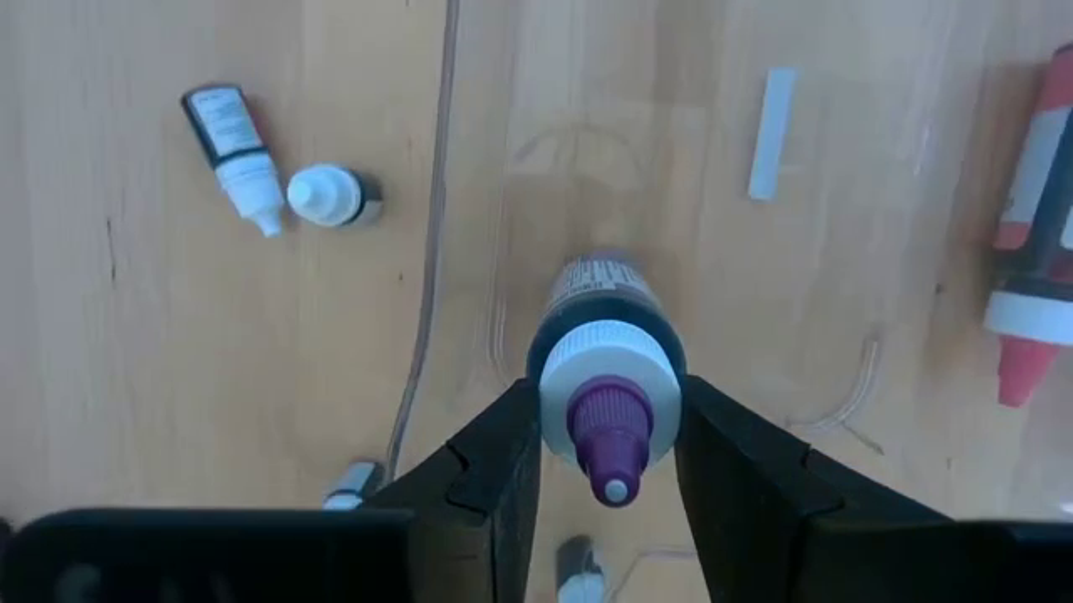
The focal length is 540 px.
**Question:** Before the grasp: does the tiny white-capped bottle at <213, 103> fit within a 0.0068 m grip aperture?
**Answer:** Nope

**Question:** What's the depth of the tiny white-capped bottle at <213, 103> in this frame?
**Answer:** I'd estimate 0.166 m.

